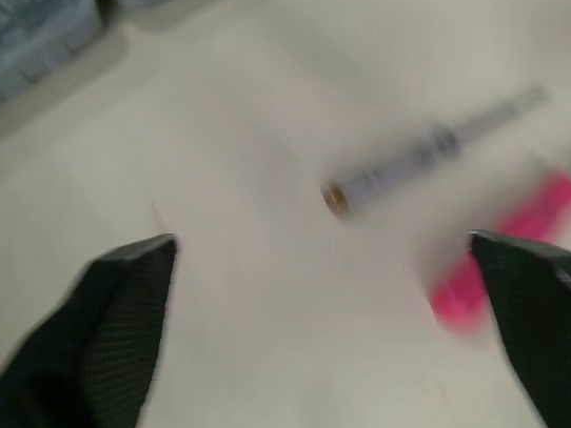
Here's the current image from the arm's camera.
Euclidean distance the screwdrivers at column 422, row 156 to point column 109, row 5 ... 18.8 cm
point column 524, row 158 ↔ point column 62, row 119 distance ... 23.1 cm
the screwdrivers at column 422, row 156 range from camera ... 19.7 cm
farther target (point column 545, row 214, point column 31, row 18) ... Point column 31, row 18
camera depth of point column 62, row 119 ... 20.7 cm
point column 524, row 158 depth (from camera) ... 20.0 cm
